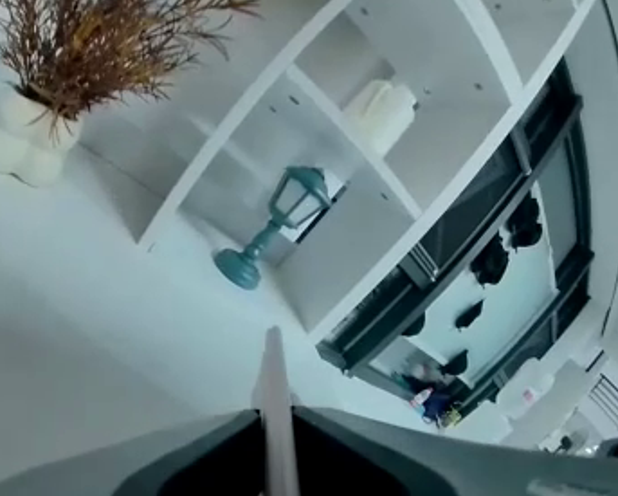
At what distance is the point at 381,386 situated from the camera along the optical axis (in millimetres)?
1727

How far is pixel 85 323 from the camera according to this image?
0.143 m

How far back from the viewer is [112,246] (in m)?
0.228

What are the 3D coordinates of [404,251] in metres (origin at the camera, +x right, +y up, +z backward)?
(0.142, -0.004, -0.403)

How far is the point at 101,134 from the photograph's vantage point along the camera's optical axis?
0.384 metres

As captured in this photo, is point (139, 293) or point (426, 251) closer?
point (139, 293)

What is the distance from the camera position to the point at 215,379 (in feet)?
0.661

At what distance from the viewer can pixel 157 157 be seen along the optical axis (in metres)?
0.441

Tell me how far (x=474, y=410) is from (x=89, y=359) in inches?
116.70

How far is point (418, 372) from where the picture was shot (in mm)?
2042

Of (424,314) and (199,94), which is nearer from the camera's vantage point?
(199,94)

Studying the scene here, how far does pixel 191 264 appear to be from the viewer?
0.320m

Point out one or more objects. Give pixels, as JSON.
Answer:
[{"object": "calculator", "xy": [274, 457]}]

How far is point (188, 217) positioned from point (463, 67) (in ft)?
1.654

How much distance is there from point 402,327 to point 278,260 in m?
1.047

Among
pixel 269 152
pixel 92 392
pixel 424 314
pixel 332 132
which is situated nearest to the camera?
pixel 92 392

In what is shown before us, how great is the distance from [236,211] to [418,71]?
0.459 metres

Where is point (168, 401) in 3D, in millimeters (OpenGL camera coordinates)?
(-94, -104, -151)
